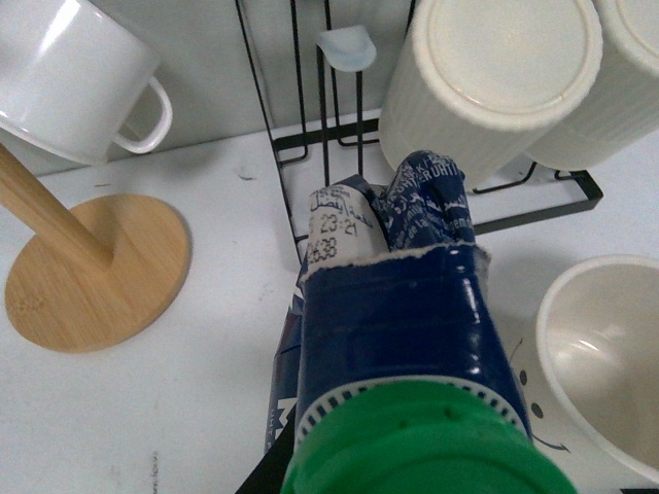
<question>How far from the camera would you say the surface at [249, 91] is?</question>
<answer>Depth: 31.4 cm.</answer>
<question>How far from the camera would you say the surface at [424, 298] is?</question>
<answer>Depth: 5.1 cm.</answer>
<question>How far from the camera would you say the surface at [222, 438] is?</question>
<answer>Depth: 23.3 cm.</answer>
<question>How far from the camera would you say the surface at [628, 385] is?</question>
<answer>Depth: 22.4 cm.</answer>
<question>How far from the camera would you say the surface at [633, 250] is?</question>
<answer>Depth: 28.3 cm.</answer>
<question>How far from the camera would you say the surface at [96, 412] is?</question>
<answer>Depth: 24.6 cm.</answer>
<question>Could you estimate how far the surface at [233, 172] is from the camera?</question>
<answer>Maybe 34.3 cm.</answer>
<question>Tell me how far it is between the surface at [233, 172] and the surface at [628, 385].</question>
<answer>~30.6 cm</answer>
